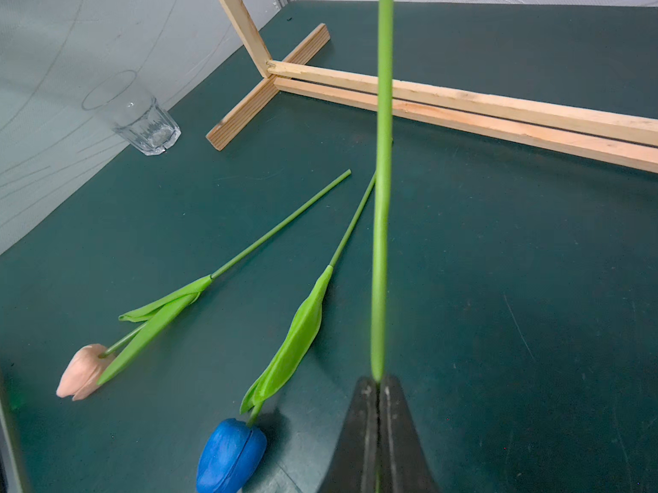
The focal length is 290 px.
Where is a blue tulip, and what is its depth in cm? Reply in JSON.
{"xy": [235, 447], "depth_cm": 18.1}
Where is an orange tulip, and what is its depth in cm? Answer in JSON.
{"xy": [78, 381], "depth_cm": 25.2}
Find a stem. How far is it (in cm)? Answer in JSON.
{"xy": [235, 259], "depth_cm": 30.3}
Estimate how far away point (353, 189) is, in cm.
31.9
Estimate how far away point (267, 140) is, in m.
0.41
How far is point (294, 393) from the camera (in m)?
0.22
